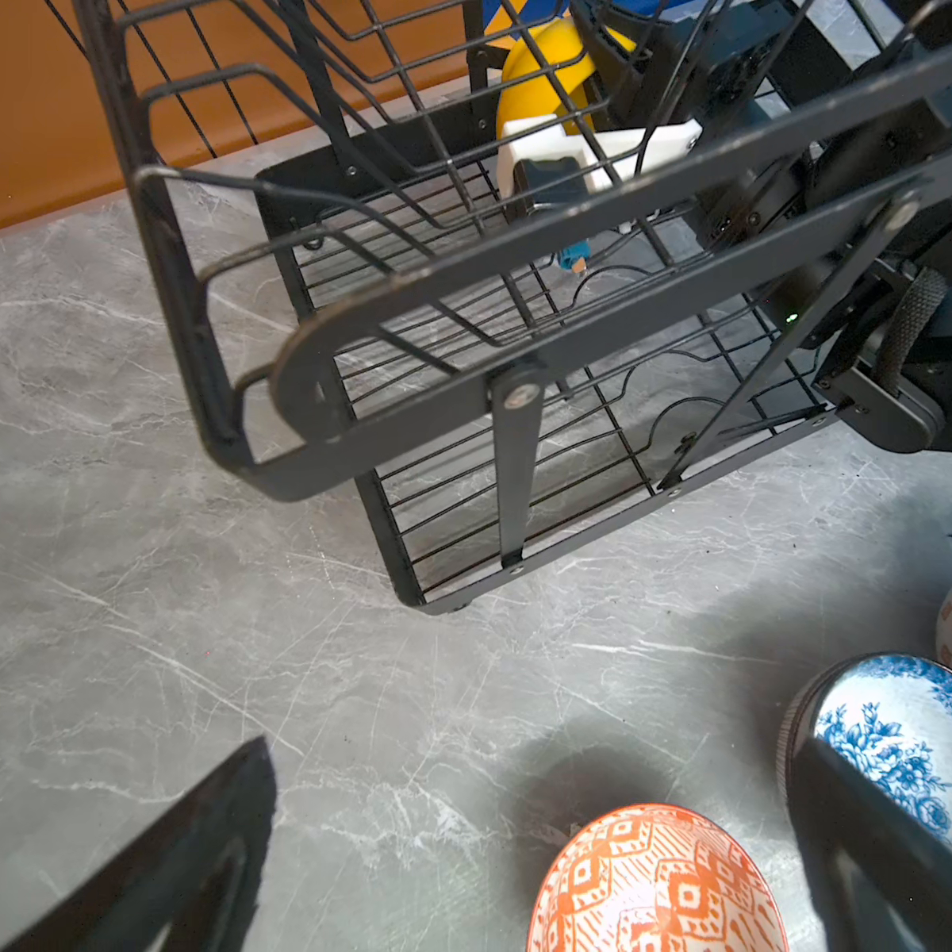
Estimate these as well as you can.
Q1. In screen terms, is the dish rack seen at (520, 398) up or down from the blue-and-white floral ceramic bowl seen at (890, 708)?
(A) down
(B) up
A1. (B)

Q2. Which way, left or right, should the blue-and-white floral ceramic bowl seen at (890, 708) be dragged across the image to reach the dish rack seen at (520, 398)?
(A) left
(B) right
A2. (A)

Q3. If the gripper picked up the dish rack seen at (520, 398), would it bring it closer to the camera or farther from the camera to place it at the blue-and-white floral ceramic bowl seen at (890, 708)?
(A) closer
(B) farther
A3. (B)

